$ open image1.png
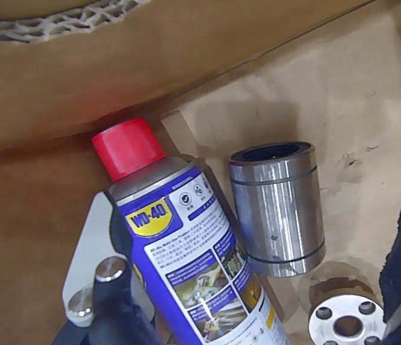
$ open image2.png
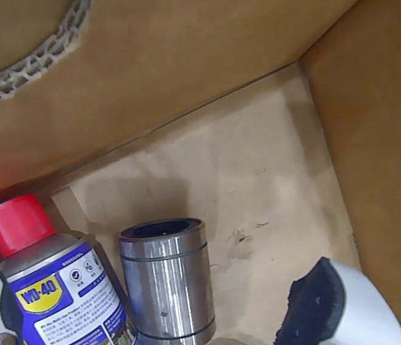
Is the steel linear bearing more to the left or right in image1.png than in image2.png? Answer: right
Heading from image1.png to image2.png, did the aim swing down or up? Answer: up
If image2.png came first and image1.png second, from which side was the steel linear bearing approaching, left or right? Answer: left
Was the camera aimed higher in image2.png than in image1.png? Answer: yes
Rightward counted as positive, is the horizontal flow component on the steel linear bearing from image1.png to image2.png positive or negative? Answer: negative
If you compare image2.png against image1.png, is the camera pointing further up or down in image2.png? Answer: up
